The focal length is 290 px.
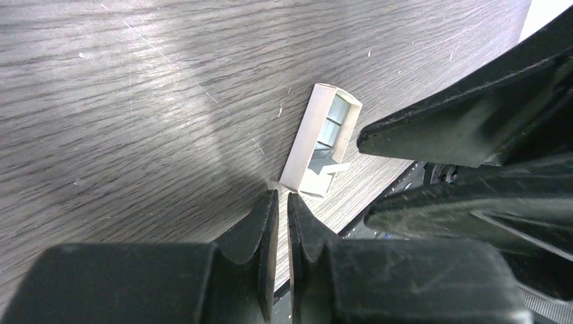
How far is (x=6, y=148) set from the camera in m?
0.07

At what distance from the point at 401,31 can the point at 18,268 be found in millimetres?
223

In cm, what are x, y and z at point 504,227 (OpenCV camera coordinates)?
(7.3, 2.2, 9.7)

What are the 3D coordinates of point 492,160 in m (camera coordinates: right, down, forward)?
(0.098, -0.002, 0.138)

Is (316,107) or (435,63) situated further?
(435,63)

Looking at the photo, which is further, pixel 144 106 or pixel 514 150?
pixel 514 150

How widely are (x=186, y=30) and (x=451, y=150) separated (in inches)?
4.80

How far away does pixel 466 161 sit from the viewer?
0.459 ft

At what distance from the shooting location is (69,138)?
0.261 feet

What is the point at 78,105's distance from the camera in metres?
0.08

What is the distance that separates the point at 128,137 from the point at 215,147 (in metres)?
0.03

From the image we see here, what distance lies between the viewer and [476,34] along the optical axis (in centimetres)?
31.8

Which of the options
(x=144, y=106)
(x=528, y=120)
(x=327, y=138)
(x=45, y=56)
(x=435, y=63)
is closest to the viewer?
(x=45, y=56)

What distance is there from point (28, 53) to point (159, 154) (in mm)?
43

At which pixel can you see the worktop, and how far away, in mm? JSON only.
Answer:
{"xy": [135, 100], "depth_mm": 89}

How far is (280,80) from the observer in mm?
129

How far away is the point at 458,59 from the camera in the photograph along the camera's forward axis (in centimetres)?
30.2

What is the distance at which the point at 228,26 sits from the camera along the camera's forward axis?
0.338ft
